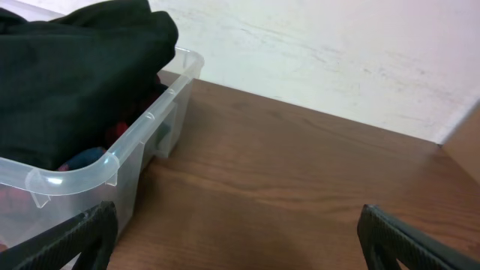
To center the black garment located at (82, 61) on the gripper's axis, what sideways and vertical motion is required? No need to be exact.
left 13 centimetres and up 4 centimetres
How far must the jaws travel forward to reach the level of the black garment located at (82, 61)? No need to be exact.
approximately 13 centimetres
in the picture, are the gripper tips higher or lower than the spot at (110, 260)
higher
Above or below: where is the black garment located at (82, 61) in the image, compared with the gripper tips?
above
